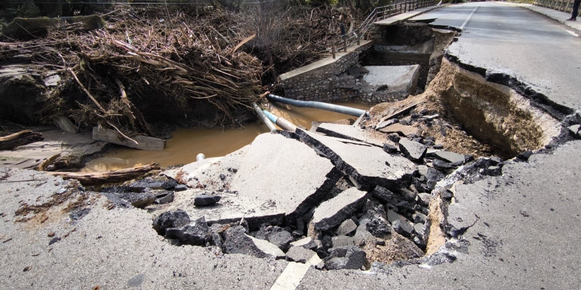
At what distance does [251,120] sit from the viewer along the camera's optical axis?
30.4 ft

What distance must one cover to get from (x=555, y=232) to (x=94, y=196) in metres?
3.85

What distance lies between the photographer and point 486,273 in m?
1.69

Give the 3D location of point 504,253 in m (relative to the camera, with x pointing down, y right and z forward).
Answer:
(0.69, 1.36, 1.80)

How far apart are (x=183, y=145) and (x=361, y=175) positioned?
245 inches

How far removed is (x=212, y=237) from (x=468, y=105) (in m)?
4.99

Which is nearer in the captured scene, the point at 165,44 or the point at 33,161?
the point at 33,161

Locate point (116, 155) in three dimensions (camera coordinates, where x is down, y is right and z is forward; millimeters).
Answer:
(276, -4502, 7210)

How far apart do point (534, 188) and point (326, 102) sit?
334 inches

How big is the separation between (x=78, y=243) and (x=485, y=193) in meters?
3.32

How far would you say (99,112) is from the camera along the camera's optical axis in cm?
725

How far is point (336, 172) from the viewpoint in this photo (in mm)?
3311

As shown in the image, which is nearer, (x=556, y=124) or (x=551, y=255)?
(x=551, y=255)

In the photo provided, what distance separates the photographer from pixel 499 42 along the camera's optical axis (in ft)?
23.1

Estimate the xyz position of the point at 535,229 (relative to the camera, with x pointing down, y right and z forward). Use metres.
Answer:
(0.59, 1.70, 1.98)

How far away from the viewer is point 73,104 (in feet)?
24.7

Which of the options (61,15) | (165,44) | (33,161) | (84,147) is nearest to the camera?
(33,161)

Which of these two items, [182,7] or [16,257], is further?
[182,7]

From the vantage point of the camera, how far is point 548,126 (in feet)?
11.0

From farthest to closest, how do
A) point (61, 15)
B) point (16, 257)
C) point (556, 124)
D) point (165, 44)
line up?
point (61, 15) > point (165, 44) > point (556, 124) > point (16, 257)

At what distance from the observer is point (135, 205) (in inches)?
114

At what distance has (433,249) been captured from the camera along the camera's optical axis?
2.12 m

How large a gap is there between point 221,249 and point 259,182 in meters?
1.41
